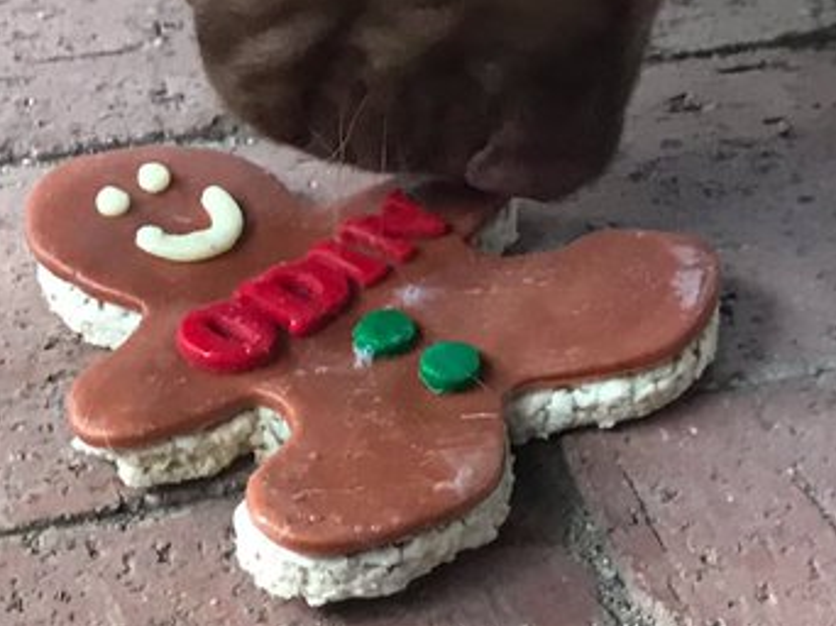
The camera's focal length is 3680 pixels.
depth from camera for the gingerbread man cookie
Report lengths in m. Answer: 0.616 metres
